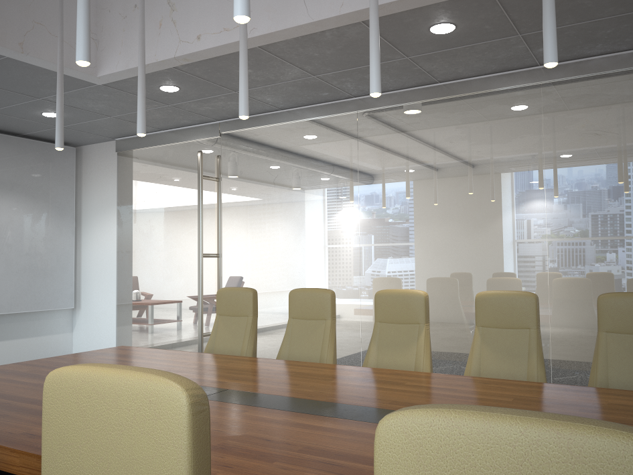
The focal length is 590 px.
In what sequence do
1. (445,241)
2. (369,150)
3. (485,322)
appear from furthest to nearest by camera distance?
(369,150) → (445,241) → (485,322)

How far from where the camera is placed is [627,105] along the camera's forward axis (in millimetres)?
5424

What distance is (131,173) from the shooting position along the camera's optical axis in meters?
8.65

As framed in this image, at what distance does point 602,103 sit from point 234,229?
14.5ft

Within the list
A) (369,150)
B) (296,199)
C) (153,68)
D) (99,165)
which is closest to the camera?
(153,68)

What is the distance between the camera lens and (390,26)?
15.6 feet

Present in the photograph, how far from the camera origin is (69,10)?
18.4 ft

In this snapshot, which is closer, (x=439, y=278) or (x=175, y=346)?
(x=439, y=278)

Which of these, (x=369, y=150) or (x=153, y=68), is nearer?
(x=153, y=68)

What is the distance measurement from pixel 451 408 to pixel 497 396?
2505 millimetres

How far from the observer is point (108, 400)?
1.20 m

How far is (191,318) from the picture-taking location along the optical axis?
7.97 meters

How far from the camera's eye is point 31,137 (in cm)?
863

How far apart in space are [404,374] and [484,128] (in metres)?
3.20

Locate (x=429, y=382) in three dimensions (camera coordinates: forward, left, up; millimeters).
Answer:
(3583, -678, -867)

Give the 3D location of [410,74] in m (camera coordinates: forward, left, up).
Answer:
(5.97, -0.95, 1.64)

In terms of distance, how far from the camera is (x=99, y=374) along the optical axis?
122 cm

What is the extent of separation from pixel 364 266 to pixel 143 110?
3119 millimetres

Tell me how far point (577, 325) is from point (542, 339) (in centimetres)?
34

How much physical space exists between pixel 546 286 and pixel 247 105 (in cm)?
344

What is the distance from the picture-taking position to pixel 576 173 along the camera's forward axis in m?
5.63

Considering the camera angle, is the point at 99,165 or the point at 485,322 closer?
the point at 485,322

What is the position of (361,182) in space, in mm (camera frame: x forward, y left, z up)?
(6761, -510, 626)
